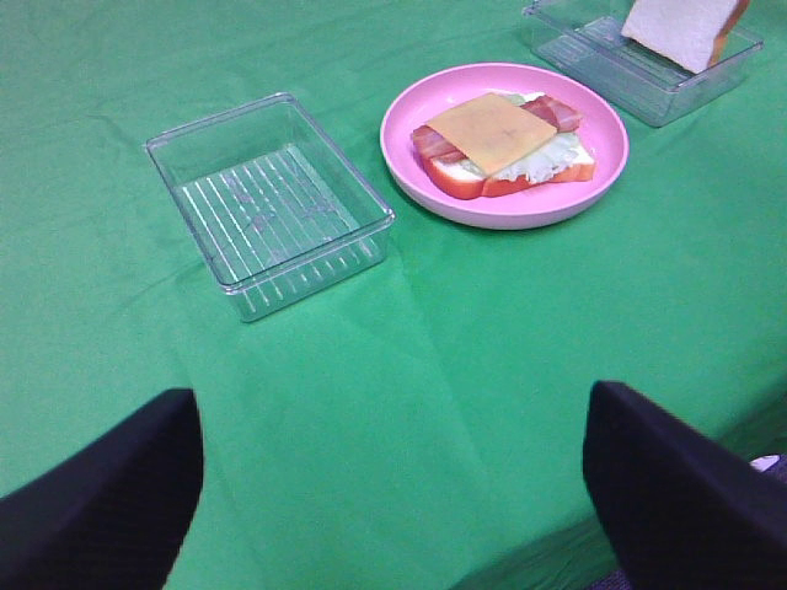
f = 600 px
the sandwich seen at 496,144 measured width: 14 cm
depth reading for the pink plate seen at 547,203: 50 cm
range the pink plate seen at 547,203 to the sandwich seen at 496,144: 7 cm
